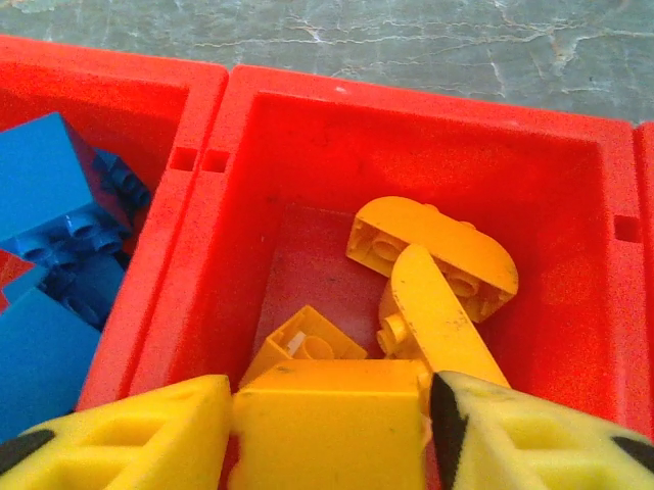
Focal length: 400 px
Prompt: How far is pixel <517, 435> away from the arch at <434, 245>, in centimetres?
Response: roughly 8.5 centimeters

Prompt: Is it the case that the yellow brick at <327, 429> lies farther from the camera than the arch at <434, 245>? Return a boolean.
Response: false

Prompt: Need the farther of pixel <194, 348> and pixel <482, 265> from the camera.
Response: Pixel <482, 265> is deeper.

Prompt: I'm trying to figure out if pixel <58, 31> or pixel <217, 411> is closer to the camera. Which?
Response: Pixel <217, 411> is the nearer one.

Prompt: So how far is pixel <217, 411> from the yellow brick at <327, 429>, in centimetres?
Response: 2.5 centimeters

